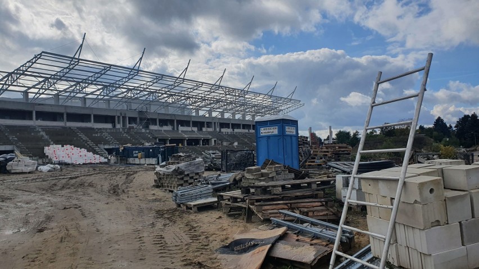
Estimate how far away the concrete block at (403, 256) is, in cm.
352.9
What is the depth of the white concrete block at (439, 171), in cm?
374.8
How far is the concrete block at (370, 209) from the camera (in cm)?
389.3
